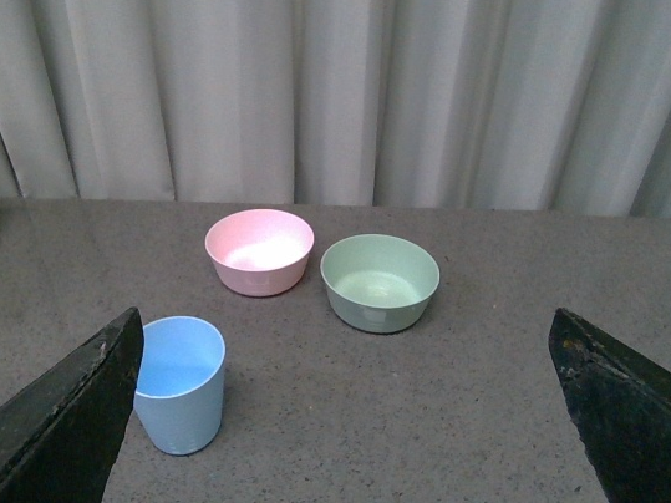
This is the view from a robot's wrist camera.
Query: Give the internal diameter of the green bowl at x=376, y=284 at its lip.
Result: 110mm
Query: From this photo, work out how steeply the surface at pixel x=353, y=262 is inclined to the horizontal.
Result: 64 deg
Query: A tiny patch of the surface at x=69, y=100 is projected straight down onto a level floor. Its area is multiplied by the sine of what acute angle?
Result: 1 deg
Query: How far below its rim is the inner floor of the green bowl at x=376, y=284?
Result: 42mm
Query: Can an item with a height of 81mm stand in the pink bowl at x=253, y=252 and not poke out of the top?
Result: no
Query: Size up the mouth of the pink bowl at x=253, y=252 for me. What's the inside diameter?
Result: 116mm
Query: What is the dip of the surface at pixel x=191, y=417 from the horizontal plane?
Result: 83 deg
